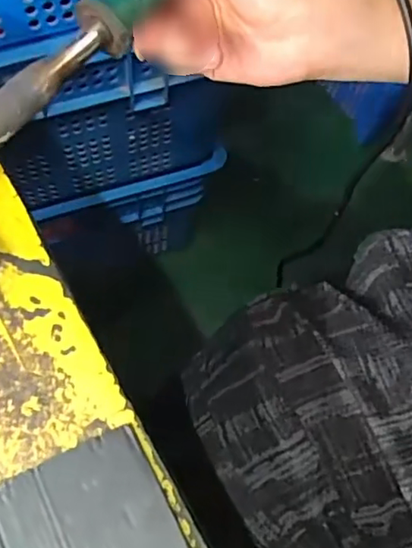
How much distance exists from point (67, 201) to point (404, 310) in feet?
1.625

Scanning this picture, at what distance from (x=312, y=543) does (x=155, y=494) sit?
0.148m

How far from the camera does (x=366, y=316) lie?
38.3 centimetres

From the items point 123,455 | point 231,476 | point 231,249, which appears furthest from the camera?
point 231,249

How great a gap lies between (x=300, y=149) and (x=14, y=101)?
2.662 feet

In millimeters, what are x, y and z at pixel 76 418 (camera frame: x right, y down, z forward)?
(-56, 62, 258)

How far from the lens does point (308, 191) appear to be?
3.568 ft

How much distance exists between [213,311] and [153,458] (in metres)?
0.919

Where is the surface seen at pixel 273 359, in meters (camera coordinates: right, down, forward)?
(0.044, 0.055, 0.400)

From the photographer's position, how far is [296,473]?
13.96 inches

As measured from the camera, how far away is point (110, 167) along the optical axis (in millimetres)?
732

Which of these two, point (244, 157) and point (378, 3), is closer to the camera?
point (378, 3)

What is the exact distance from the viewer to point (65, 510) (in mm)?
243

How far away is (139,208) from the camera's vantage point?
0.841 metres

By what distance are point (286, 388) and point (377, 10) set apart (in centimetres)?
22.5

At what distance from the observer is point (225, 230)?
1.097m

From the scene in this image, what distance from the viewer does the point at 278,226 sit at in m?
1.116

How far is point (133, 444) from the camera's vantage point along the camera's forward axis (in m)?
0.254

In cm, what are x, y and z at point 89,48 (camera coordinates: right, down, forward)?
(-5.9, -11.5, 29.2)

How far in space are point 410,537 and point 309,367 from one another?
0.106 meters

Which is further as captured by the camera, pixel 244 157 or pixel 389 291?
pixel 244 157

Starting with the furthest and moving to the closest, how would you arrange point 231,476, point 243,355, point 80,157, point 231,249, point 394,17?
point 231,249, point 80,157, point 243,355, point 231,476, point 394,17

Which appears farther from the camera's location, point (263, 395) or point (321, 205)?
point (321, 205)
